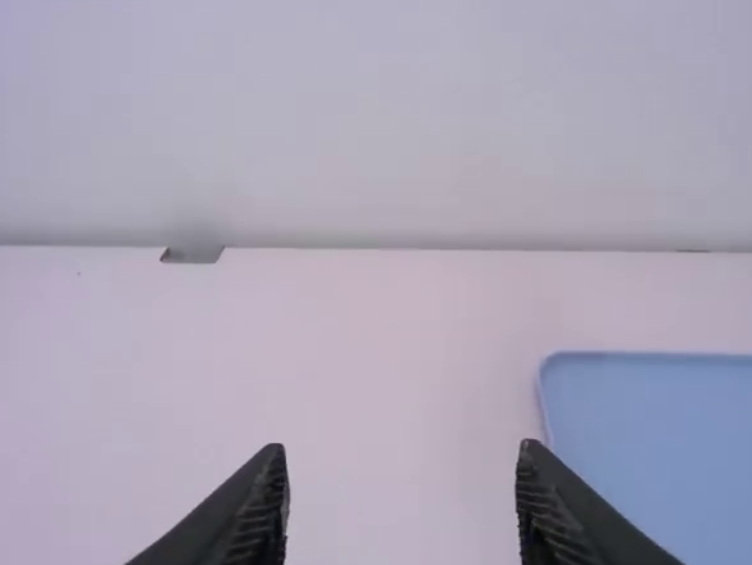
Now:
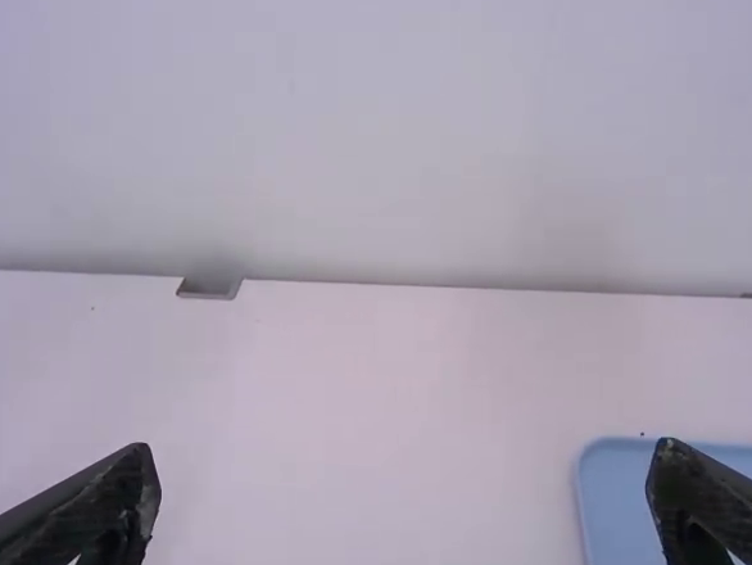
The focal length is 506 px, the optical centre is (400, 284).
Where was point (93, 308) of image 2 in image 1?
[78, 274]
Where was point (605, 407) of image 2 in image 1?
[561, 331]
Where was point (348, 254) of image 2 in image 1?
[323, 221]
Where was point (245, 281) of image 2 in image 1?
[227, 249]
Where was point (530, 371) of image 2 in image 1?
[493, 307]
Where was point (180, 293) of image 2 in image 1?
[163, 259]
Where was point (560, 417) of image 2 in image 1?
[521, 340]
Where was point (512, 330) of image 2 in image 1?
[476, 277]
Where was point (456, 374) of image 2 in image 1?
[426, 311]
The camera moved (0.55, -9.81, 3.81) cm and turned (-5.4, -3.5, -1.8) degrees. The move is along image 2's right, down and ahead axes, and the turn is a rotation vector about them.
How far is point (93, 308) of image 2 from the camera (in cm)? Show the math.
In image 1: (78, 274)
Lens distortion: small
With the camera's turn undone = (78, 274) rotated by (5.4, 3.5, 1.8) degrees = (119, 218)
Parallax in y = 218 - 308 = -90 px
Pixels from centre = 218 - 284 = -66 px
Depth = (focal length × move down - pixels from centre × move ahead) / parallax = (506 × (-9.81) - (-66) × 3.81) / (-90) = (-4963.86 - (-251.46)) / (-90) = -4712.4 / (-90) = 52.4 cm
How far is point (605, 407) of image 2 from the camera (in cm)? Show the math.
In image 1: (561, 331)
Lens distortion: small
With the camera's turn undone = (561, 331) rotated by (5.4, 3.5, 1.8) degrees = (594, 289)
Parallax in y = 289 - 407 = -118 px
Pixels from centre = 289 - 284 = 5 px
Depth = (focal length × move down - pixels from centre × move ahead) / parallax = (506 × (-9.81) - 5 × 3.81) / (-118) = (-4963.86 - 19.05) / (-118) = -4982.91 / (-118) = 42.2 cm
